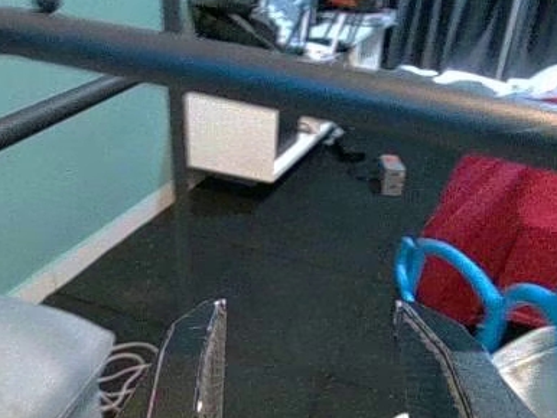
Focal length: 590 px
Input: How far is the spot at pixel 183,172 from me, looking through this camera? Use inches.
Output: Maybe 24.4 in.
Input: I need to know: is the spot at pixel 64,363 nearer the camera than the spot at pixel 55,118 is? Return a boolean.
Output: false
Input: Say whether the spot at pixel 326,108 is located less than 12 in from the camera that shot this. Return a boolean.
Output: true
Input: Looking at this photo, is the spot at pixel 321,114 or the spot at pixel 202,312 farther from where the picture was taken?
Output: The spot at pixel 321,114 is the farther one.
